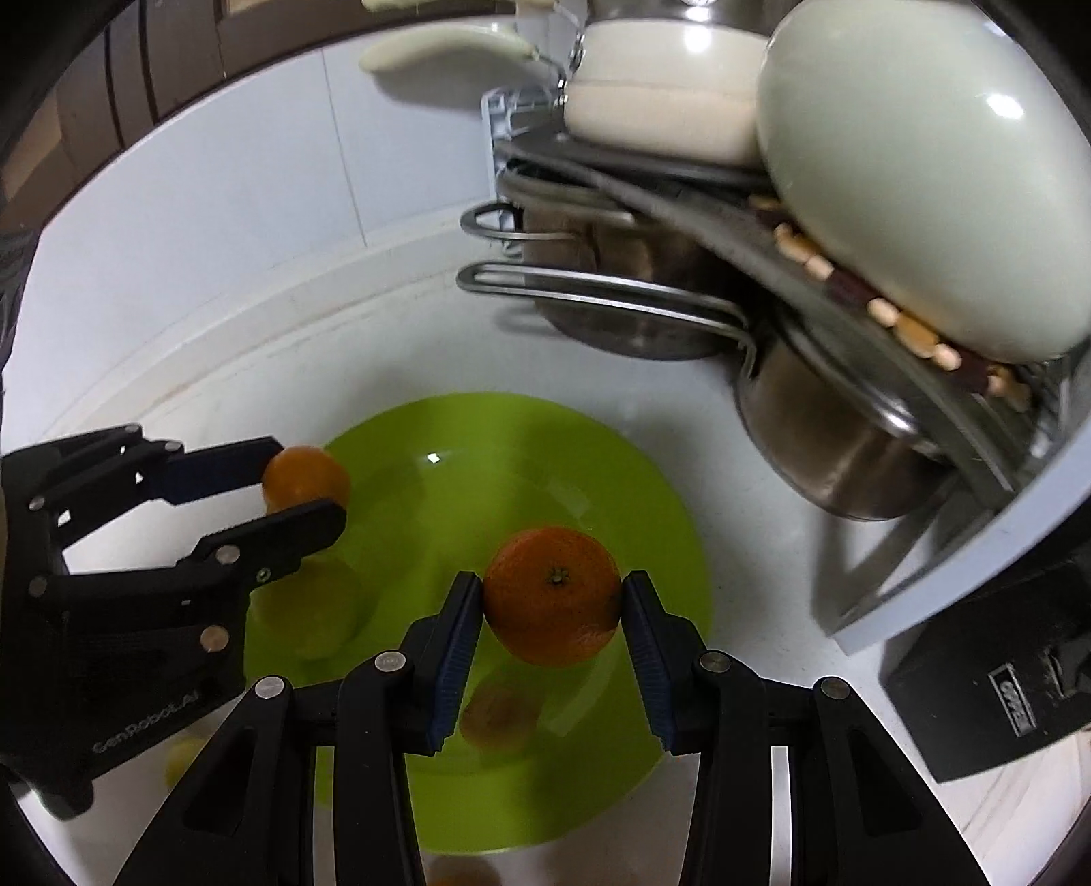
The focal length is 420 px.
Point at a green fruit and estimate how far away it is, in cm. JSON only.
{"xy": [308, 610], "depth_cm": 13.5}
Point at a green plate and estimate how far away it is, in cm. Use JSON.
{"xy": [456, 471], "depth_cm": 21.8}
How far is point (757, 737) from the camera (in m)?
0.053
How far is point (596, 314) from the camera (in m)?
0.254
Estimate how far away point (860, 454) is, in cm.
16.2
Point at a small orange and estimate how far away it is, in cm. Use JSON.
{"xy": [551, 583], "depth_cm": 10.8}
